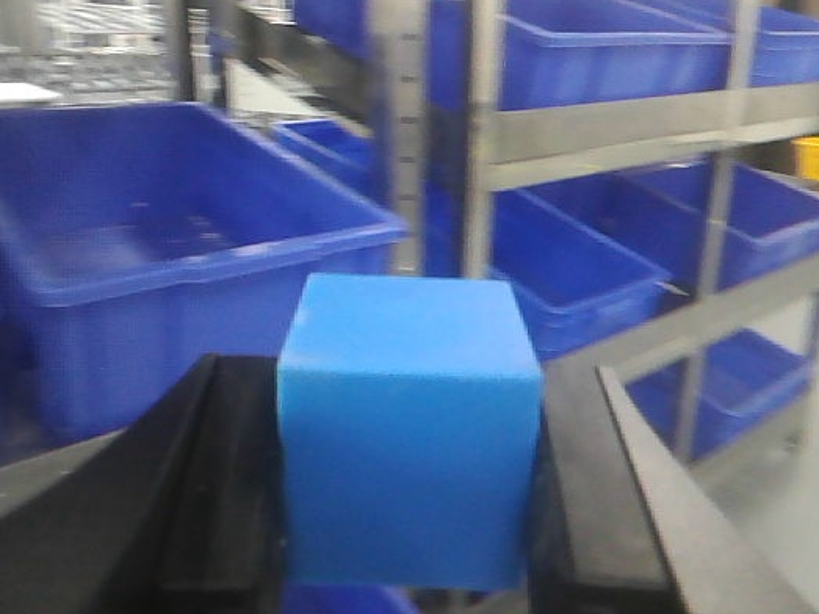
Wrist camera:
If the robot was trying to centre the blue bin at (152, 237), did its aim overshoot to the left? no
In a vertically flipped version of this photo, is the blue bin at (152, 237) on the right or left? left
